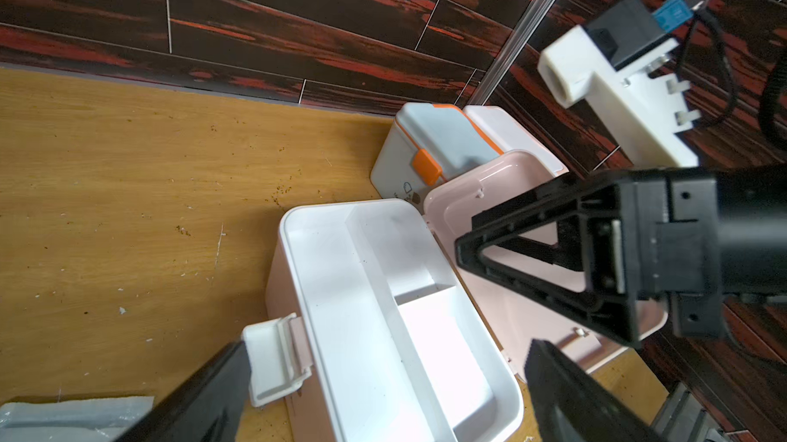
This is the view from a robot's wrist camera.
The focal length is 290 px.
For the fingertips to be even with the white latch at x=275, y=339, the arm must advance 0.08 metres.
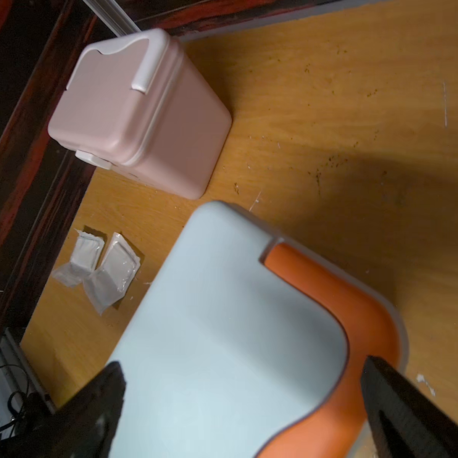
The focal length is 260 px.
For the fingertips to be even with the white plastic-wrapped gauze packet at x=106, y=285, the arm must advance 0.30 metres.
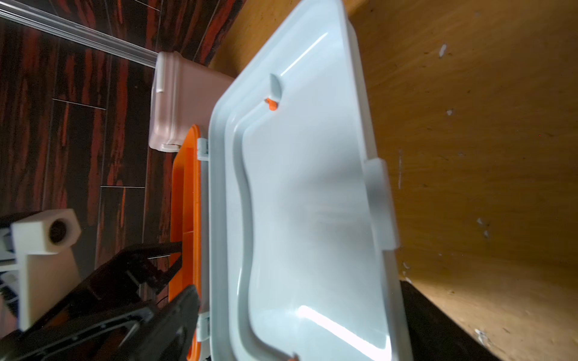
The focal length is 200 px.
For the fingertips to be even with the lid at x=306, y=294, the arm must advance 0.03 metres.
